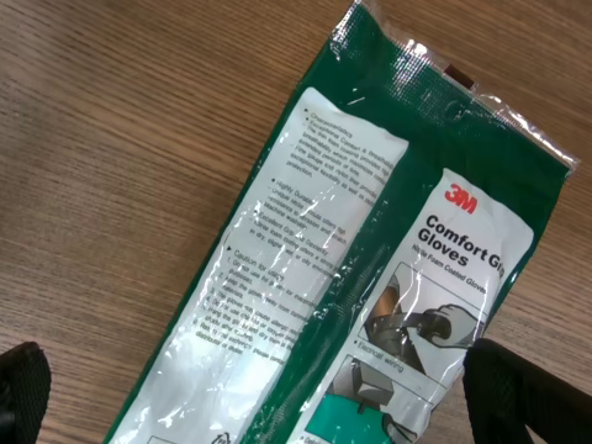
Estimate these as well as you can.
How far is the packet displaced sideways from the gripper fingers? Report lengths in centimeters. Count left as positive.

-5.5

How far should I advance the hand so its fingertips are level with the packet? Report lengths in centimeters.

8.5

